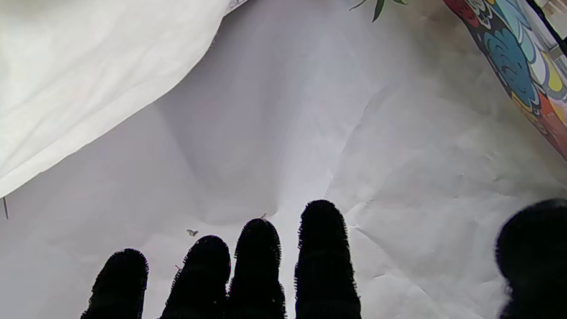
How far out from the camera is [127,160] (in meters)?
0.54

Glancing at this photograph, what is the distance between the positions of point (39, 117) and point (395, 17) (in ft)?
2.99

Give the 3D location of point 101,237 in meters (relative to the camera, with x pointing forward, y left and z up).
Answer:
(0.501, 0.284, -0.123)

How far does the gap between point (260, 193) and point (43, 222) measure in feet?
1.16

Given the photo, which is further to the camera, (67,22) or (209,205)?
(209,205)

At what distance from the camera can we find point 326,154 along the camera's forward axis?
742 millimetres

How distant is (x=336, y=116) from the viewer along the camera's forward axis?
0.77 m

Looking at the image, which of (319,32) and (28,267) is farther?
(319,32)

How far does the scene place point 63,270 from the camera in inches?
18.87

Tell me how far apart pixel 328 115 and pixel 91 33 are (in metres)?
0.61

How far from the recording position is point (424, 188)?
0.88 m

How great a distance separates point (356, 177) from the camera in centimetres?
81.0

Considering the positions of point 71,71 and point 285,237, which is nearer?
point 71,71

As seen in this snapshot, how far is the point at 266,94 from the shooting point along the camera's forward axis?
25.97 inches

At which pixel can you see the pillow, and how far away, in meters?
(4, 64), 0.151 meters

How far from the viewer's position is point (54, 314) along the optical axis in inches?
18.37

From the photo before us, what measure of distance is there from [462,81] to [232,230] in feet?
2.59

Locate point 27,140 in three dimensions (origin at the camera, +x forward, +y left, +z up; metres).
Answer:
(0.215, 0.179, 0.013)
